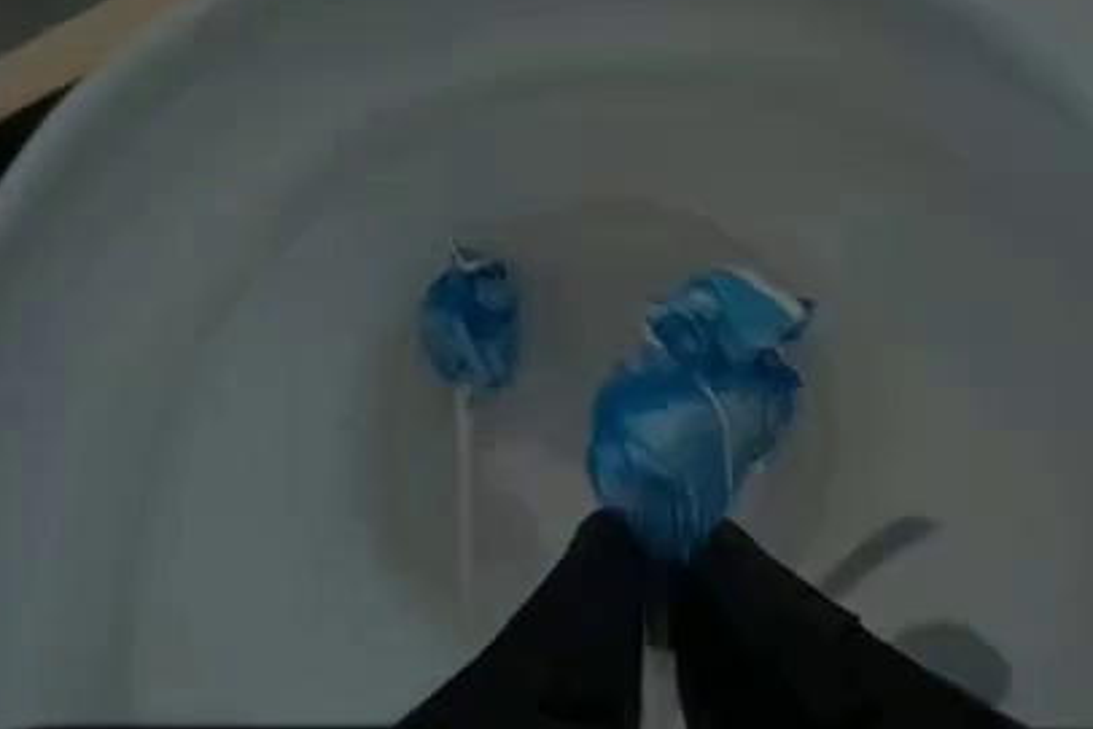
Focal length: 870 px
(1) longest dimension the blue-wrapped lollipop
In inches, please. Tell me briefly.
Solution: The true length of the blue-wrapped lollipop, not its pixel size, is 1.3 in.
